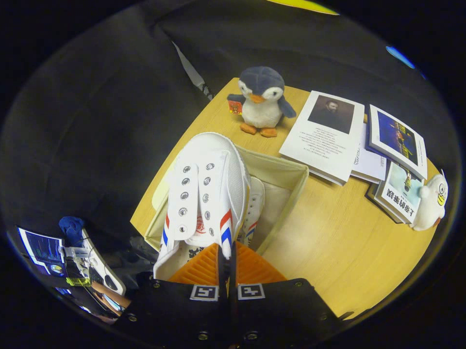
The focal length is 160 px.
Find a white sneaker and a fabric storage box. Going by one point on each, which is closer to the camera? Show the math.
White sneaker: at (210, 184), depth: about 13.6 cm
Fabric storage box: at (282, 173), depth: about 28.1 cm
Depths: 13.6 < 28.1
Answer: white sneaker
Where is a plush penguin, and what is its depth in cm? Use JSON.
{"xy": [267, 105], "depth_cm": 33.4}
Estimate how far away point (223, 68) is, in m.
0.618
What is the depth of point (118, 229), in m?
0.897
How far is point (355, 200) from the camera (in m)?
0.311
